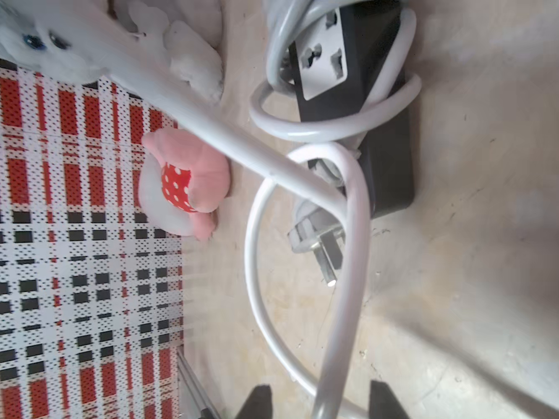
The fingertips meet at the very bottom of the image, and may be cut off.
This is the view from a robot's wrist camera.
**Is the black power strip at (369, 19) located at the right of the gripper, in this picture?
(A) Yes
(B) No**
A

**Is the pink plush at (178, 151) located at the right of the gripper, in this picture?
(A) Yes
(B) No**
B

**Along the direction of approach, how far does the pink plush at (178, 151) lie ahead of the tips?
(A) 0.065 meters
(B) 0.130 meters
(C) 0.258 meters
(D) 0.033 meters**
C

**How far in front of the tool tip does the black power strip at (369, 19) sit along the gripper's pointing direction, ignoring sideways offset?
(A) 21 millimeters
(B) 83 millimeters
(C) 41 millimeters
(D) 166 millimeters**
B

